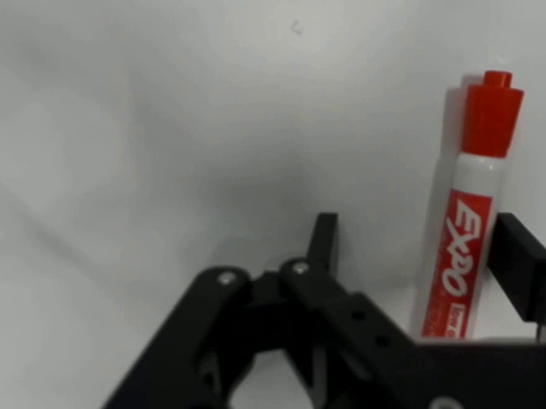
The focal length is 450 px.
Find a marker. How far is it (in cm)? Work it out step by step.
Location: (492, 98)
Opposite edges: (448, 202), (496, 212)
Size in the image = sqrt((496 - 448)^2 + (212 - 202)^2) = 49 px
Real size: about 1.7 cm
Distance from the camera = focal length * real size / size in the image = 450 * 1.7 / 49 = 15.6 cm
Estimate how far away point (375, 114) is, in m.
0.159
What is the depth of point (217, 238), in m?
0.162
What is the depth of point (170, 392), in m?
0.081
